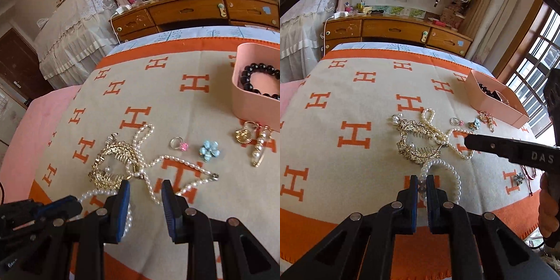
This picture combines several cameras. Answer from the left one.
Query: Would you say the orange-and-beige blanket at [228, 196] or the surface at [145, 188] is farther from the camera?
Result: Looks like the surface at [145, 188].
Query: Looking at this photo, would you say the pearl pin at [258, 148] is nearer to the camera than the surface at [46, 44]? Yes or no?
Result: Yes.
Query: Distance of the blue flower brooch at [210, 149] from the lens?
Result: Depth: 13.5 cm.
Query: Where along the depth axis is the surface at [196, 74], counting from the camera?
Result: It's roughly 21.3 cm from the lens.
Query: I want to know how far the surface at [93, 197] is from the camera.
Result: Depth: 18.7 cm.
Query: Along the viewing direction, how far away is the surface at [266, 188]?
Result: Roughly 9.7 cm.
